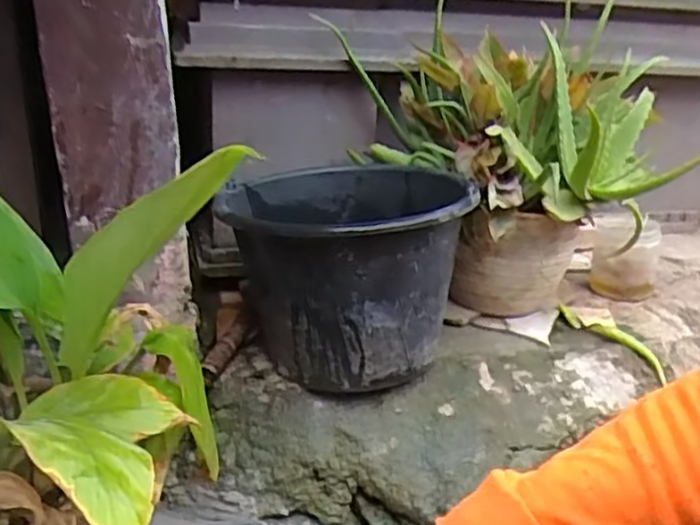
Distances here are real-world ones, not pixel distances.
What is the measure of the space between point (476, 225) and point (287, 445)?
35.7 centimetres

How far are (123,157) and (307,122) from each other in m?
0.364

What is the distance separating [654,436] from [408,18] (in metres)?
0.830

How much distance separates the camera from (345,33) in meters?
0.963

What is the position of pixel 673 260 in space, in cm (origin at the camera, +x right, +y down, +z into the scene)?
(54.5, -0.4, 120.4)

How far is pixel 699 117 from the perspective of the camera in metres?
1.239

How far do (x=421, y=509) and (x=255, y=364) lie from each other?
0.262m

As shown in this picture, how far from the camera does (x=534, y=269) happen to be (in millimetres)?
909

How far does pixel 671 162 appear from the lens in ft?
3.952

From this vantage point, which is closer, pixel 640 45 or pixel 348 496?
pixel 348 496

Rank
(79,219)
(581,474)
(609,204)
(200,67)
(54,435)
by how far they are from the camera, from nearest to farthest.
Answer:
1. (54,435)
2. (581,474)
3. (79,219)
4. (609,204)
5. (200,67)

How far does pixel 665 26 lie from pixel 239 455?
0.997 metres

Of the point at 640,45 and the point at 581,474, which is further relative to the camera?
the point at 640,45

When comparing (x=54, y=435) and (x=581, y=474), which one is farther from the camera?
(x=581, y=474)

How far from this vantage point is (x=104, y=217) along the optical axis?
2.404ft

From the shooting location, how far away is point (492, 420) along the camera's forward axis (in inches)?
31.18

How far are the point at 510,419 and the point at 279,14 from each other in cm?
60.0

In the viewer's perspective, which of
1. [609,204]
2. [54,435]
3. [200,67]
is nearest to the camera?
[54,435]

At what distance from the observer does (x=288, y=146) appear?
3.448 feet

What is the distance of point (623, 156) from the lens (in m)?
0.840

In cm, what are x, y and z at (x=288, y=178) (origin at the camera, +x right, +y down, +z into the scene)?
(-8.0, -11.0, 93.3)

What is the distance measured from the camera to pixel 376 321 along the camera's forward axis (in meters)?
0.734

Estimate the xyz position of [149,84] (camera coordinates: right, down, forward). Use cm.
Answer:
(-19.9, -17.7, 71.1)
